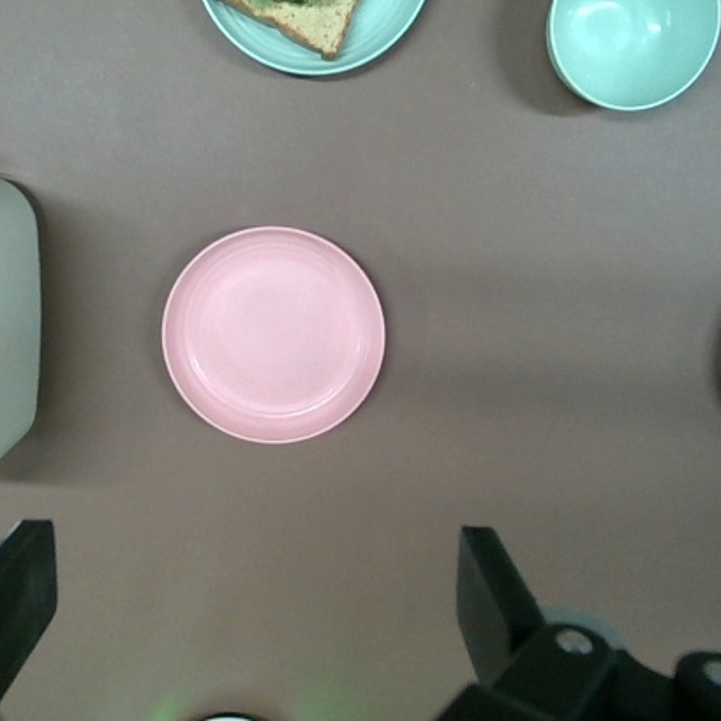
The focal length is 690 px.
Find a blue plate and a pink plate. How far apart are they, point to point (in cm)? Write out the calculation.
Blue plate: pixel (392, 2), depth ≈ 56.5 cm
Pink plate: pixel (274, 332), depth ≈ 63.0 cm
Gap in the image plane ≈ 29.4 cm
Depth gap = 63.0 - 56.5 = 6.5 cm
Total distance = sqrt(gap in the image plane^2 + depth gap^2) = sqrt(29.4^2 + 6.5^2) = 30.1 cm
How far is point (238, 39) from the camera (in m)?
0.566
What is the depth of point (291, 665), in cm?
69.8
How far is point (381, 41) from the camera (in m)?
0.567
